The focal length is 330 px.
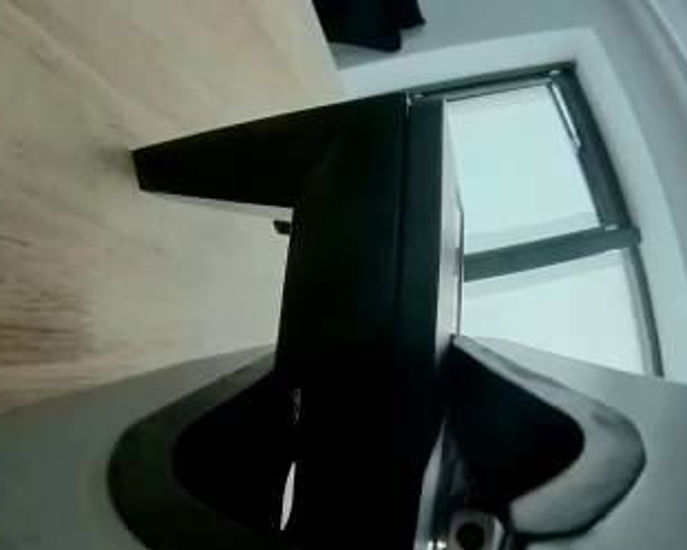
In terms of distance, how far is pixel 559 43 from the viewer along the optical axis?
113.1 cm

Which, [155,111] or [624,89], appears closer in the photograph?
[155,111]

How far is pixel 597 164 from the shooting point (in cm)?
125.7

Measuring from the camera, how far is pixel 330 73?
452 millimetres

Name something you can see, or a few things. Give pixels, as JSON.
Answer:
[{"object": "telephone", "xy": [363, 277]}]

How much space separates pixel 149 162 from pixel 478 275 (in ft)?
4.671

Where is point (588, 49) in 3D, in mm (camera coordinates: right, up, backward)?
(1168, 989, -1093)

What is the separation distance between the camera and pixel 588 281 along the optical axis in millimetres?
1335

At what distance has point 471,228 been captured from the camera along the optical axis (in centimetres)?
146.0

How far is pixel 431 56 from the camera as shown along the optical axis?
123.7 cm

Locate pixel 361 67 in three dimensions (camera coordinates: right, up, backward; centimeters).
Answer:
(7.2, 92.0, -129.8)

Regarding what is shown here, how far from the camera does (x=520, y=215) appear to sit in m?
1.403

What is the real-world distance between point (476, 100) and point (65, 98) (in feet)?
5.857

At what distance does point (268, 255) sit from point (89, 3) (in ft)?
0.518

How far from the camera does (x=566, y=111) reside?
130.7cm

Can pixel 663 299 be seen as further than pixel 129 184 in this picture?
Yes

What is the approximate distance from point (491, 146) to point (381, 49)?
28.09 inches

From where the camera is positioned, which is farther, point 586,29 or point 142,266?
point 586,29
